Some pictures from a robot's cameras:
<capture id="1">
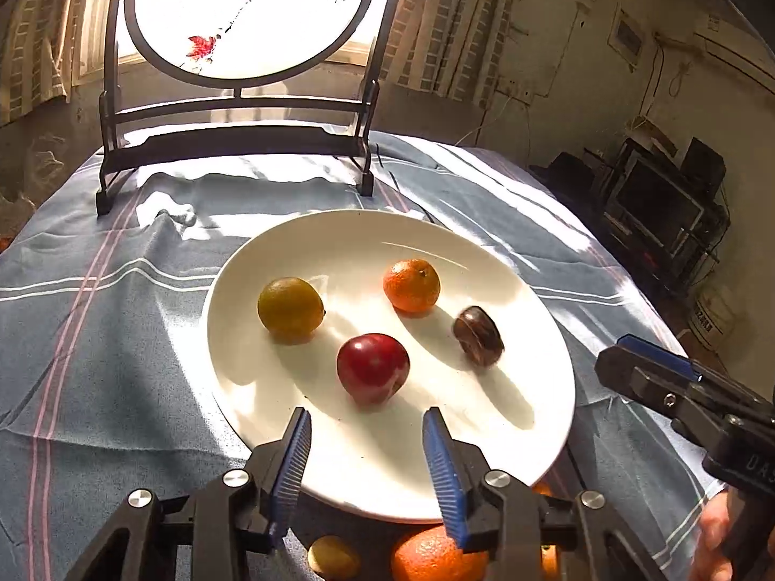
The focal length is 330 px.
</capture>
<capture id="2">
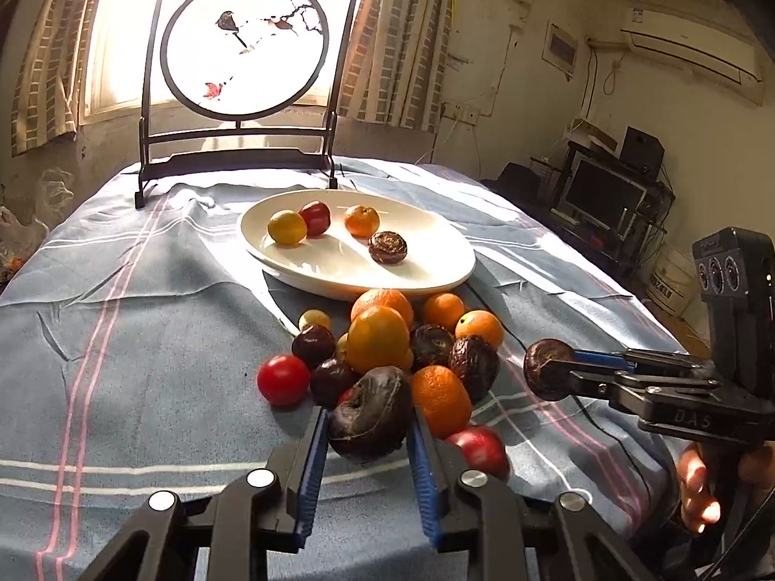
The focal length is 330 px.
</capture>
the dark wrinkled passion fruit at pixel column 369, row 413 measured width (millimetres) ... 35
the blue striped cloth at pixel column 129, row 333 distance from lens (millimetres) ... 209
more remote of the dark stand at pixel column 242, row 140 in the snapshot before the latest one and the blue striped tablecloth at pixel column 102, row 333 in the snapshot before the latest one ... dark stand
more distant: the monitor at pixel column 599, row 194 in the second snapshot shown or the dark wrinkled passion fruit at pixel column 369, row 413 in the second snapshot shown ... monitor
